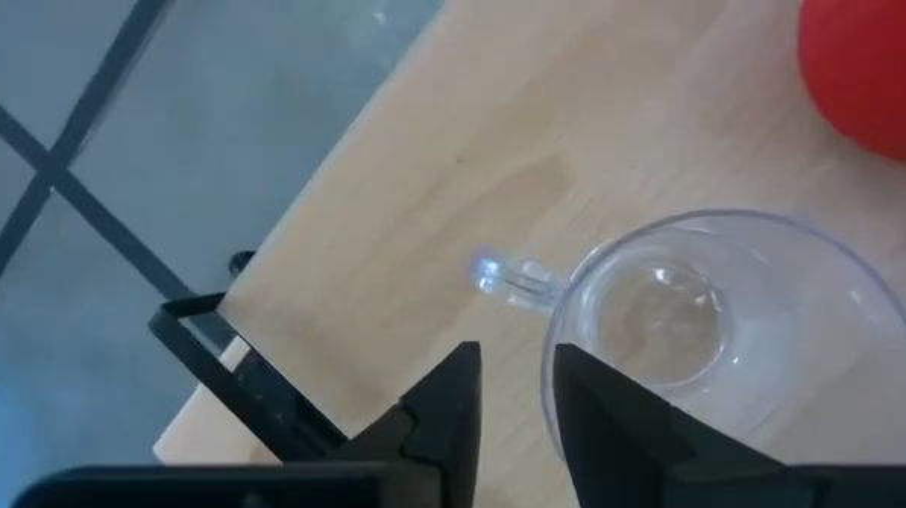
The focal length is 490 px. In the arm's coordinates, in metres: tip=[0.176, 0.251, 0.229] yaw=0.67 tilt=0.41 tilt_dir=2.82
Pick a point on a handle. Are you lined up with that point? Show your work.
Handle: pixel (510, 278)
Where the gripper would land: (556, 318)
Gap right in the picture ≈ -0.021 m
Gap up in the picture ≈ 0.018 m
Picture right, in the arm's axes = (cos(yaw), sin(yaw)) = (cos(0.67), sin(0.67)) = (0.784, 0.621)
Picture up, in the arm's axes = (-sin(yaw), cos(yaw)) = (-0.621, 0.784)
Move = gap right × picture right + gap up × picture up = -0.021 × (0.784, 0.621) + 0.018 × (-0.621, 0.784) = (-0.028, 0.001) m
Goal = tip + move = (0.176, 0.251) + (-0.028, 0.001) = (0.148, 0.252) m
Distance to move = √((-0.028)² + 0.001²) = 0.028 m
Lined up (within 0.02 m)? 0.028 ≥ 0.02, so no
